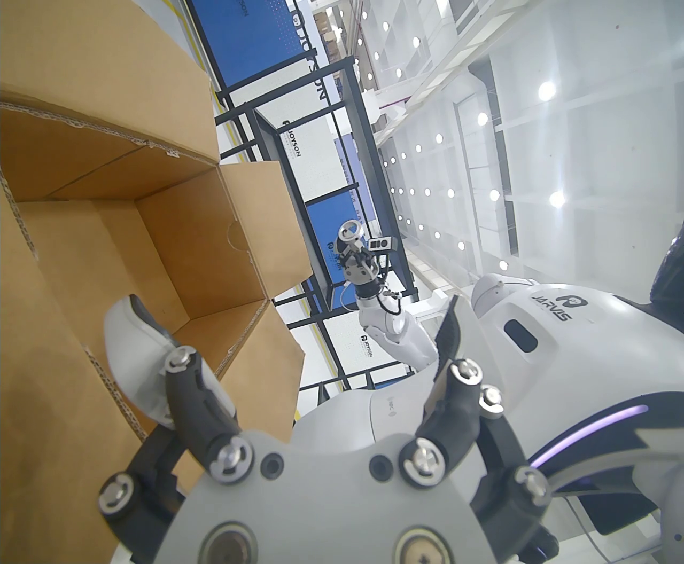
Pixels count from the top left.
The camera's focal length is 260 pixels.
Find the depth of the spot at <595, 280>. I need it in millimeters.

Approx. 4002 mm.

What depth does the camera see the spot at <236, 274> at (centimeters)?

Approx. 42.7 cm.

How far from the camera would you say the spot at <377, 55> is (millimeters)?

Approx. 5233 mm.

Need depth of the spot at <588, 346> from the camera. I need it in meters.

Approx. 0.273 m.

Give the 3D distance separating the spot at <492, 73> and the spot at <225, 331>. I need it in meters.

Approx. 6.263 m.

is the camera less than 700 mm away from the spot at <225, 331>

Yes.

